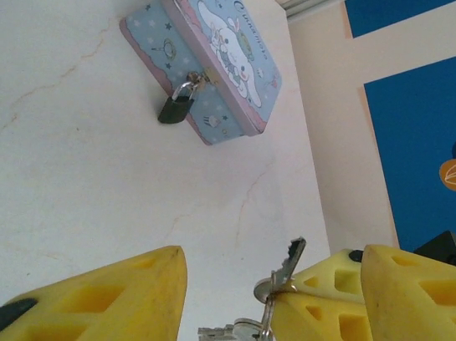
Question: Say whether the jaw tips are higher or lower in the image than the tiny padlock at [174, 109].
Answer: The jaw tips are lower in the image.

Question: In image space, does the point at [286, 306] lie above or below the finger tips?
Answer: In the picture, the point at [286, 306] is below the finger tips.

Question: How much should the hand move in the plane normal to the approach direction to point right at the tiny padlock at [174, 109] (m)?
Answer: The gripper should go 0.098 m to the left and 0.045 m down.

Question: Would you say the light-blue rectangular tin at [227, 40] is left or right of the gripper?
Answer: left

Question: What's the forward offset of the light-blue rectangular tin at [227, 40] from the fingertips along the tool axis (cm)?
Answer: Estimated 29.3 cm.

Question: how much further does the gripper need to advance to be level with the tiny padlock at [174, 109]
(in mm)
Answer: I'd say 243 mm.

